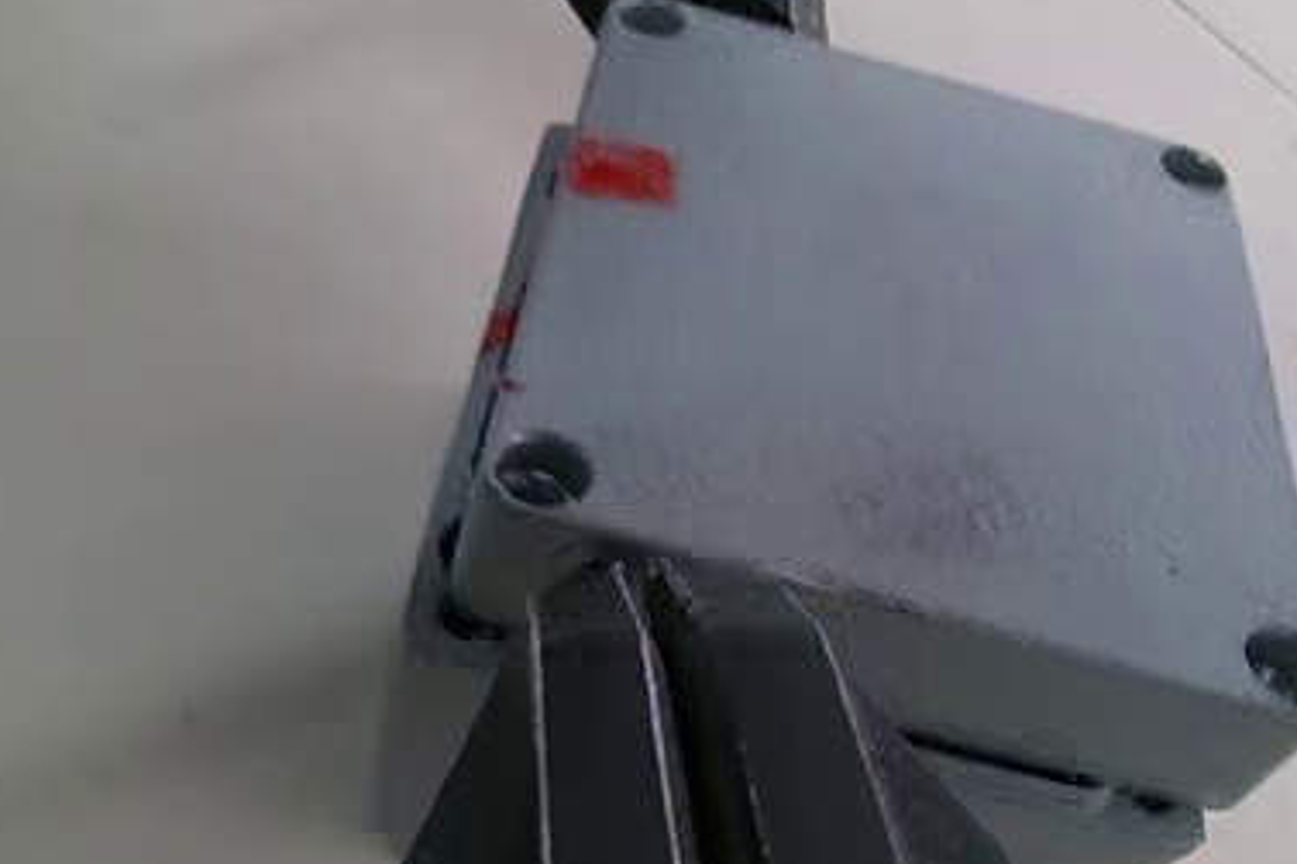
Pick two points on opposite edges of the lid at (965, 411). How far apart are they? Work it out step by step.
Real size ≈ 6.8 cm
Edge pixels: (518, 305), (1294, 490)
Apparent size = √((1294 − 518)² + (490 − 305)²) = 798 px
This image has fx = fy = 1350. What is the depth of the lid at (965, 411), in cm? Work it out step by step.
Depth = focal length × real size / apparent size = 1350 × 6.8 / 798 = 11.5 cm
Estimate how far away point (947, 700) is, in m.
0.105
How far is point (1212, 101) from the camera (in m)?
0.269
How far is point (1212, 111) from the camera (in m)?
0.266
